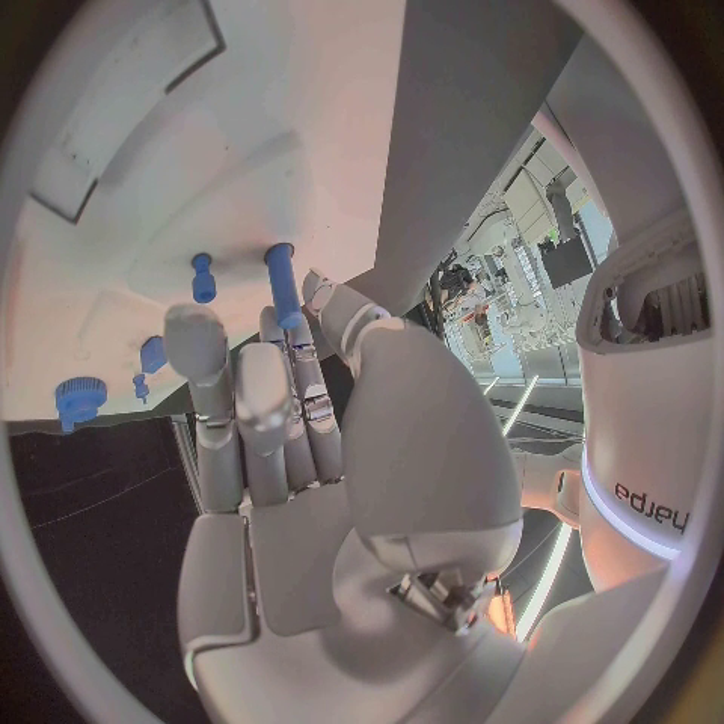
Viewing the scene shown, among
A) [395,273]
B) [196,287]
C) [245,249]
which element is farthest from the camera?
[395,273]

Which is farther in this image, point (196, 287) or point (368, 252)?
point (368, 252)

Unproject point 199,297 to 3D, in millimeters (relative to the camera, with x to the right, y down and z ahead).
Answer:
(-78, -26, 83)

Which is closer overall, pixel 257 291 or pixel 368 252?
pixel 257 291

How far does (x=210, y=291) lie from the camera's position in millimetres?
86

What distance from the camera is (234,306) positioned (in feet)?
0.491

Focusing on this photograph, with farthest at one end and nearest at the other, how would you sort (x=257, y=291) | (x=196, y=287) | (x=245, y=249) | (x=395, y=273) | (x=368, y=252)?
(x=395, y=273), (x=368, y=252), (x=257, y=291), (x=245, y=249), (x=196, y=287)

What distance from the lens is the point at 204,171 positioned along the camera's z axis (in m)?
0.053

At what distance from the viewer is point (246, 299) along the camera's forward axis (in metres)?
0.151

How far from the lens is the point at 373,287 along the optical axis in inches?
11.28

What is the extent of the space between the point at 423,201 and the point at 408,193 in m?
0.026

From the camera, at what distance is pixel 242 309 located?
16.1 cm

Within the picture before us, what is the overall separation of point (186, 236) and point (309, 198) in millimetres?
68

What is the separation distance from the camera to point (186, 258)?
0.081m

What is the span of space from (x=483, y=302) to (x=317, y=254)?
3.305 meters

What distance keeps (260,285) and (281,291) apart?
50 millimetres

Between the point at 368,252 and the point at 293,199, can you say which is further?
the point at 368,252

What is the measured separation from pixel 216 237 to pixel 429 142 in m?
0.134

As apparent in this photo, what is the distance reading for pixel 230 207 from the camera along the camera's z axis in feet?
0.248

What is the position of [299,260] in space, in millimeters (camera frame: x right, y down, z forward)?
(-42, -62, 145)

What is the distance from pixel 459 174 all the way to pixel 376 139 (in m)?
0.100

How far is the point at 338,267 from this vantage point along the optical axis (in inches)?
7.40

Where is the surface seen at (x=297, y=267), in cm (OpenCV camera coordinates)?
(-4.5, -6.0, 15.2)
